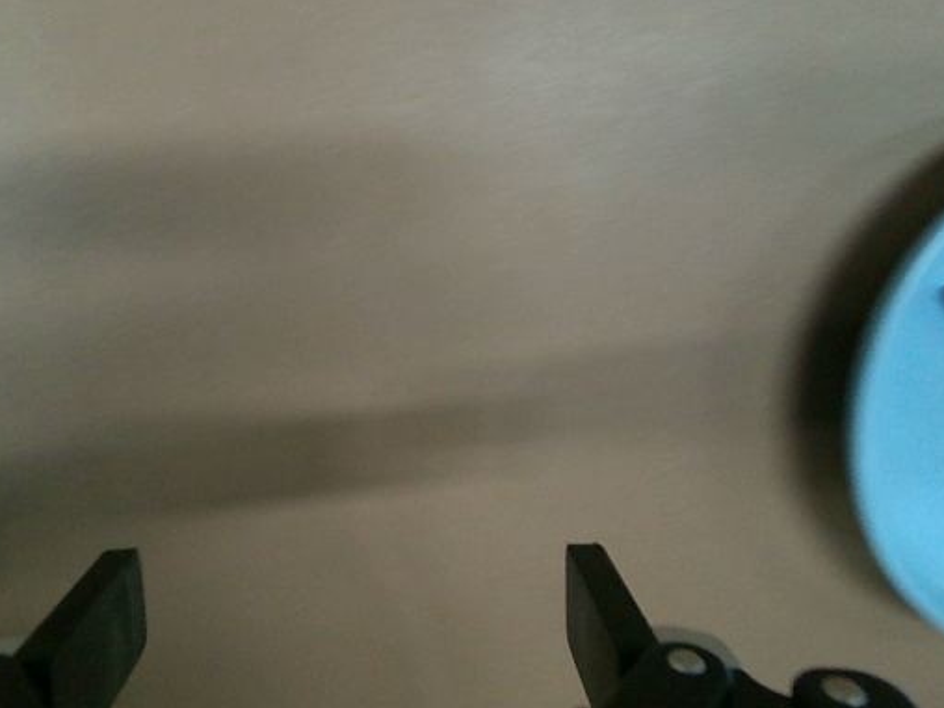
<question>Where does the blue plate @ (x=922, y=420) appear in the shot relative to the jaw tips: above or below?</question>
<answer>above</answer>
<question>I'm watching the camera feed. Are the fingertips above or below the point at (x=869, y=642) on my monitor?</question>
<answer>above</answer>
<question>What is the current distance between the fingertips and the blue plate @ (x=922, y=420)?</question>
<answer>approx 21.0cm</answer>
